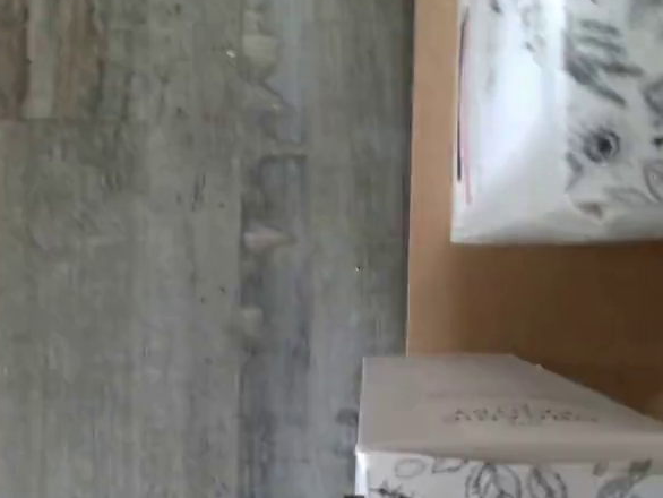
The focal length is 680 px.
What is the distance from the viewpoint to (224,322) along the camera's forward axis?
39.3 cm

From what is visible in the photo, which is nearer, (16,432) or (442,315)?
(442,315)

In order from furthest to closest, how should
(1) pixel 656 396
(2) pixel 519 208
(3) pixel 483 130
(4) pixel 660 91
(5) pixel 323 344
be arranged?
(5) pixel 323 344
(1) pixel 656 396
(3) pixel 483 130
(2) pixel 519 208
(4) pixel 660 91

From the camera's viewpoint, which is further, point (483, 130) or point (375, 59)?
point (375, 59)

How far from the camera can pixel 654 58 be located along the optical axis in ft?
0.455

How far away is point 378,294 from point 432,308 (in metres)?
0.073

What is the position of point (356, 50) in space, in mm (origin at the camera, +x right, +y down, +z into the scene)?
(15, -115, 397)

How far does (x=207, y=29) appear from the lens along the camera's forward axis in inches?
15.73

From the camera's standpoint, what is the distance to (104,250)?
0.396 meters

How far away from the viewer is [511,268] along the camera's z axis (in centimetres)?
32.1

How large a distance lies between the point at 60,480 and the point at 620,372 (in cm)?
30.8

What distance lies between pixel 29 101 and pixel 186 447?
0.218 meters

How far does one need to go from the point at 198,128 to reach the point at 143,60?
50 mm

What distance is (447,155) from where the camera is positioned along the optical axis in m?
0.321

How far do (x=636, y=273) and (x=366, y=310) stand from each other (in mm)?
146

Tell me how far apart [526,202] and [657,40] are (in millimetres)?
50

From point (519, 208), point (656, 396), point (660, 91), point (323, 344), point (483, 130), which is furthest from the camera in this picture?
point (323, 344)

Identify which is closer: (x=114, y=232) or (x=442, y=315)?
(x=442, y=315)

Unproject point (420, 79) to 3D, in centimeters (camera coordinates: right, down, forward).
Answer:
(4.2, -8.1, 32.7)

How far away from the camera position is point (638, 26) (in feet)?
0.458

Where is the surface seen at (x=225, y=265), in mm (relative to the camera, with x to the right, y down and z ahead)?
(-61, 9, 395)

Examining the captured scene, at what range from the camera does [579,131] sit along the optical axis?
142mm

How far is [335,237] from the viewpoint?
0.394 meters
